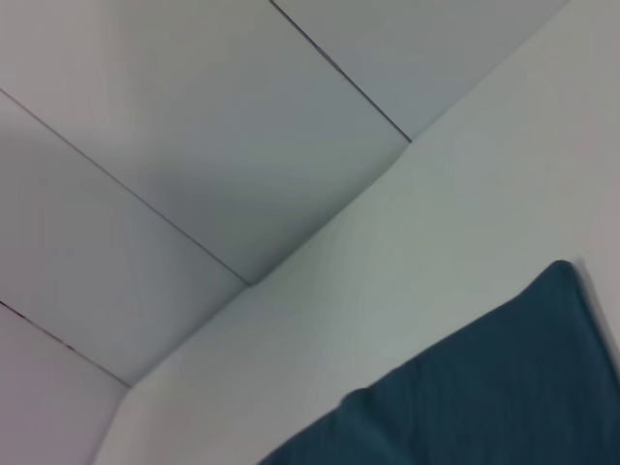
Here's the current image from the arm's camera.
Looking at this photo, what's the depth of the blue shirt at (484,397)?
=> 16.8 inches
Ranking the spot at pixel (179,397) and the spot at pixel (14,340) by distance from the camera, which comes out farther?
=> the spot at pixel (14,340)
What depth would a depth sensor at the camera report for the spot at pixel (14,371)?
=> 43.5 inches
